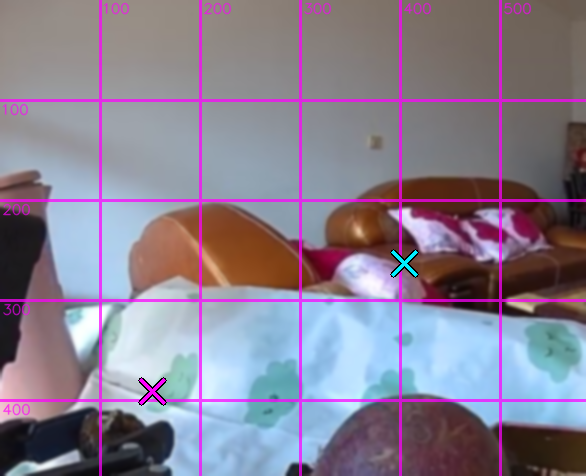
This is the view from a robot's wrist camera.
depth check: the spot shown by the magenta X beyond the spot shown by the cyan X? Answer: No
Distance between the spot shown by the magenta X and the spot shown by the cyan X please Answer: 1.88 metres
